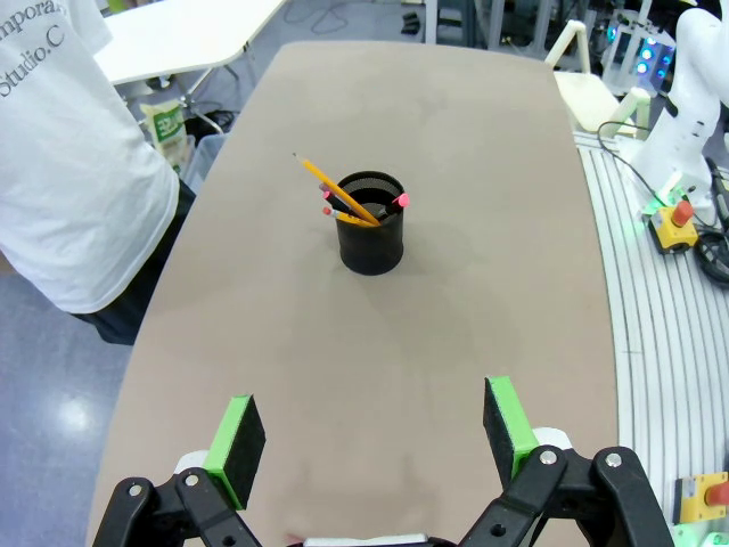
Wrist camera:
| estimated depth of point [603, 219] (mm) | 713 |
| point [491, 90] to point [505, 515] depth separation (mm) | 627 |
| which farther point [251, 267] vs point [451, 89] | point [451, 89] |
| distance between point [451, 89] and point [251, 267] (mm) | 491 |
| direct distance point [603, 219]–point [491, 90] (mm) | 329 |
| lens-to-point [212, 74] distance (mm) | 2581 |
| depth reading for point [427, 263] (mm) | 521 |
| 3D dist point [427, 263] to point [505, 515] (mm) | 452 |
